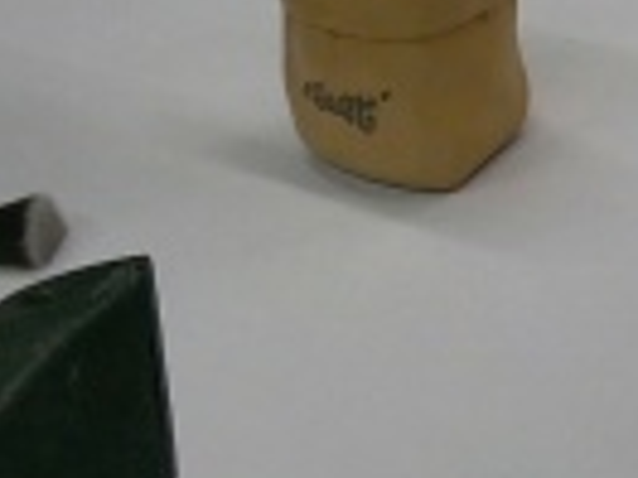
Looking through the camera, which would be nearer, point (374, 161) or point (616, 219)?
point (616, 219)

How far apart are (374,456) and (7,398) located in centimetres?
20.2

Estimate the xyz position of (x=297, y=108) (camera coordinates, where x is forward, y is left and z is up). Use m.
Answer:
(0.371, 0.006, 0.045)

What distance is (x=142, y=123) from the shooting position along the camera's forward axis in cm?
43.4

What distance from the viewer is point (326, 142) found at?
1.192 ft

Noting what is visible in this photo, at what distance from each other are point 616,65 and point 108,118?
0.20 meters

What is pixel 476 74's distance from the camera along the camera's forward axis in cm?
33.4

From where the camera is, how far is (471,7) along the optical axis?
32.1 centimetres

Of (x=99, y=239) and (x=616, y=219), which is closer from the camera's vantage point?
(x=616, y=219)

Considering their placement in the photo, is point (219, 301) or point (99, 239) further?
point (99, 239)

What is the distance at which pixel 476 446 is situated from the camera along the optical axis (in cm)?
26.1

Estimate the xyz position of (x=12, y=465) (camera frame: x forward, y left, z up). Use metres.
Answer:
(0.072, 0.019, -0.014)

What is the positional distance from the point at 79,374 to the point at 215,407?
8.53 inches

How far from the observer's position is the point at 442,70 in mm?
329

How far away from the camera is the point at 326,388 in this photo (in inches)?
11.39

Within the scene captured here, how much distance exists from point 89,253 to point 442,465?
158 mm

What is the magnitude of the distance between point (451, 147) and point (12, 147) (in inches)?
7.21

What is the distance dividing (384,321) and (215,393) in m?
0.05

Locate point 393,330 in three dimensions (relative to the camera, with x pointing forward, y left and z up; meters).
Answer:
(0.302, -0.022, -0.026)

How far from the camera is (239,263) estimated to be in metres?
0.34

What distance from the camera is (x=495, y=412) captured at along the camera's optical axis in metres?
0.27
